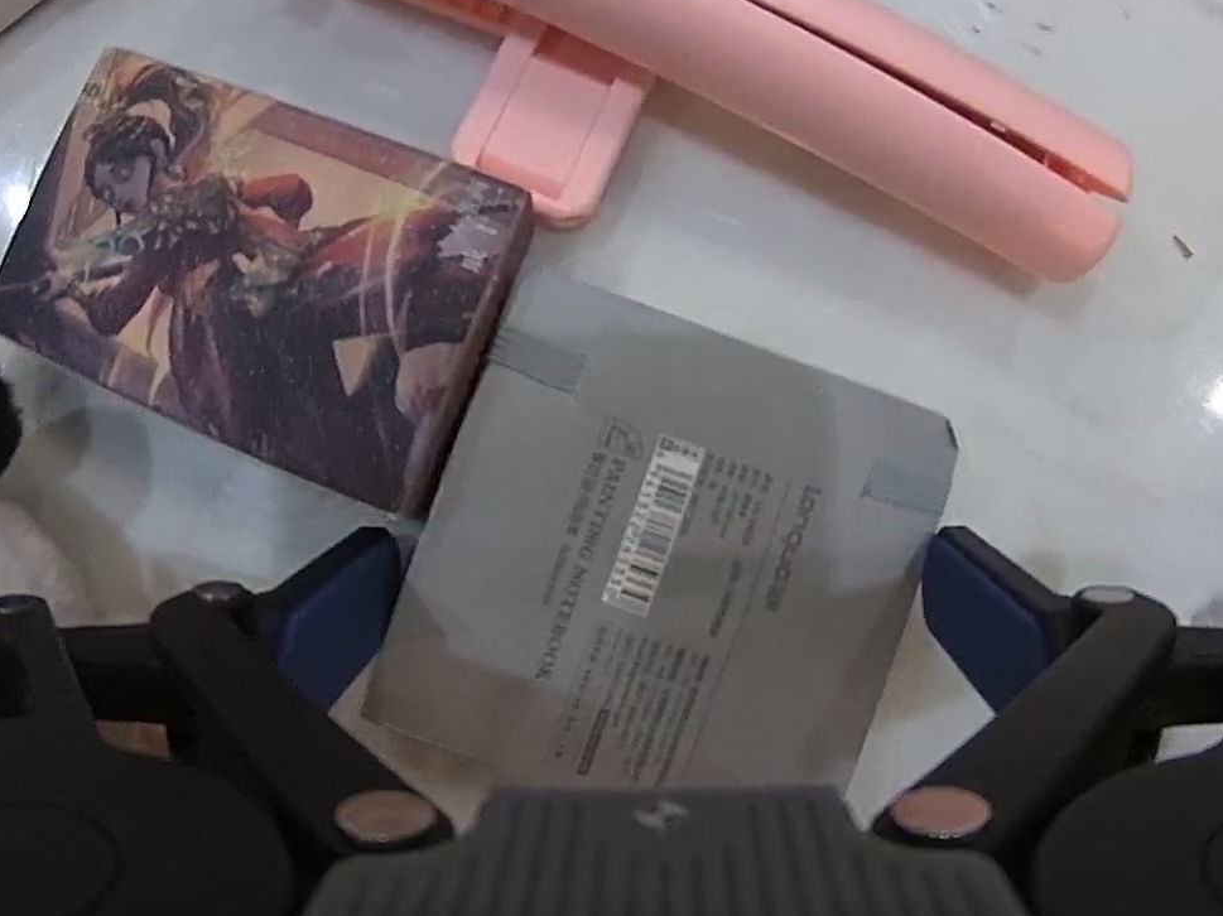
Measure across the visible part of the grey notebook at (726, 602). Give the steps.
Actual span ≈ 7.3 cm
Edge pixels: (436, 492), (890, 664)
Span in the image = √((890 − 436)² + (664 − 492)²) = 485 px
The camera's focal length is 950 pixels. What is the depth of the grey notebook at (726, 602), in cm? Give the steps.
Distance from the camera = focal length × actual span / span in the image = 950 × 7.3 / 485 = 14.3 cm
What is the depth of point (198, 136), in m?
0.148
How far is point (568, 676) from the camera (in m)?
0.126
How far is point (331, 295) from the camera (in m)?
0.145
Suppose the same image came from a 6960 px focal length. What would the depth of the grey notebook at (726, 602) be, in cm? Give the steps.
Distance from the camera = focal length × actual span / span in the image = 6960 × 7.3 / 485 = 104.8 cm
